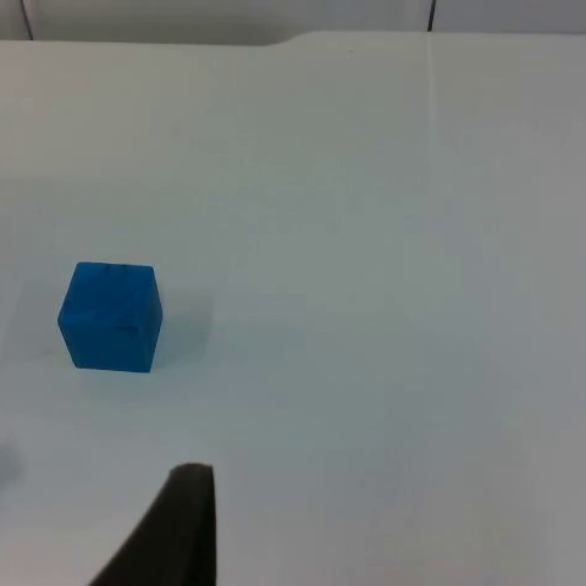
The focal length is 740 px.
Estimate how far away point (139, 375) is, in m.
0.471
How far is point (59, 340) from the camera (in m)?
0.492
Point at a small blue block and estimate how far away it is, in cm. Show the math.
Pixel: (110, 316)
Opposite edges: (106, 368), (113, 264)
Apparent size = √((113 − 106)² + (368 − 264)²) = 104 px
Actual size ≈ 6.6 cm
Depth = focal length × actual size ÷ apparent size = 740 × 6.6 ÷ 104 = 47.0 cm
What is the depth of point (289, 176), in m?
0.589
